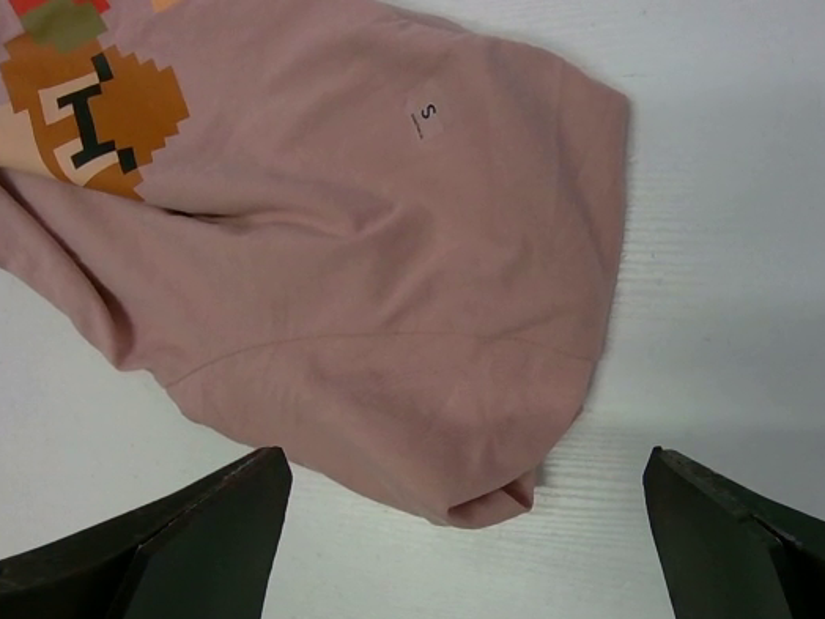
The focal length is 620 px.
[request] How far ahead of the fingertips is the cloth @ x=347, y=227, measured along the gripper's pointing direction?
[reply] 0.150 meters
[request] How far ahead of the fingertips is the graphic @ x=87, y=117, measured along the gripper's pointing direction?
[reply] 0.190 meters
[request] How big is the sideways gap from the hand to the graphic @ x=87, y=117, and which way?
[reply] left by 0.173 meters
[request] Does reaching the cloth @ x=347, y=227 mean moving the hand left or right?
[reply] left
